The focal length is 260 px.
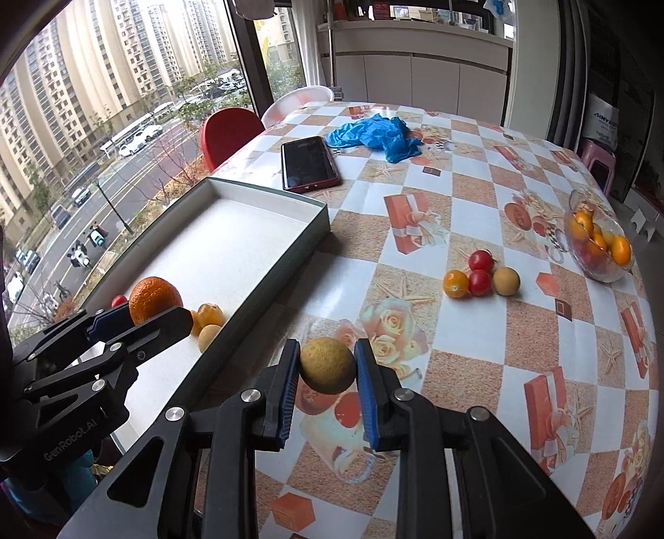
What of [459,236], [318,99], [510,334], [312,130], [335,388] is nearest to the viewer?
[335,388]

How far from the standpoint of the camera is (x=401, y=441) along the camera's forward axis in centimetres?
6.6

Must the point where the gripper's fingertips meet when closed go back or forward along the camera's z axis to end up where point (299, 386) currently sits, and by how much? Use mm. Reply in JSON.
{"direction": "forward", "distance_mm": 48}

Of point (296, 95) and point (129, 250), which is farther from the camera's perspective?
point (296, 95)

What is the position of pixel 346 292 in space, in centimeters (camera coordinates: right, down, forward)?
(1.8, 0.8, 21.9)

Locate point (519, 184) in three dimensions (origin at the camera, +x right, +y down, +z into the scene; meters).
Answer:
(0.294, -0.150, 0.283)

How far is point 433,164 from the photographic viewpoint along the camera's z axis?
32.2cm

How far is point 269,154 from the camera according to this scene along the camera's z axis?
0.40 metres

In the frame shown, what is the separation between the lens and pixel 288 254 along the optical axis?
0.21 meters

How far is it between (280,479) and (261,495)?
2.1cm

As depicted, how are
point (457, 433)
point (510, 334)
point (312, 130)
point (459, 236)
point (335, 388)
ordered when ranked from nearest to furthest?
point (457, 433) → point (335, 388) → point (510, 334) → point (459, 236) → point (312, 130)

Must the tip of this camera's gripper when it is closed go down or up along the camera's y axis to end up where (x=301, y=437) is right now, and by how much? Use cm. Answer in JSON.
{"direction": "down", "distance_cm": 7.1}

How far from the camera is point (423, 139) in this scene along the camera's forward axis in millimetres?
378

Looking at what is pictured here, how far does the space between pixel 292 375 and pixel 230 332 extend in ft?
0.34

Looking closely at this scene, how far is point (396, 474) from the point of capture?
130 millimetres

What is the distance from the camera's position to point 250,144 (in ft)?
1.44

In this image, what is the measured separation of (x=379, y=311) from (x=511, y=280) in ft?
0.39

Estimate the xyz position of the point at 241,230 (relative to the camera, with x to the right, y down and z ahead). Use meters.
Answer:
(-0.099, -0.062, 0.283)

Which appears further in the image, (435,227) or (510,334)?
(435,227)

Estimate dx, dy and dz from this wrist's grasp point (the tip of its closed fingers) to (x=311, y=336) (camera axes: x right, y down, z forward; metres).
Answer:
(-0.012, 0.006, 0.070)

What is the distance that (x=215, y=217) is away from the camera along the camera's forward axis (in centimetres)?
30.7

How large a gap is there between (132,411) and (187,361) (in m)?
0.09

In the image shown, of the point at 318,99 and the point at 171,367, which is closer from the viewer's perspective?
the point at 171,367

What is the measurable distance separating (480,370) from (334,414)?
11.5 centimetres

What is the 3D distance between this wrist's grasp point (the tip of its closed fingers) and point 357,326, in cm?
7.4

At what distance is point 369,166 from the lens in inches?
13.22

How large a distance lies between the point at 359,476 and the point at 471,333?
0.451 feet
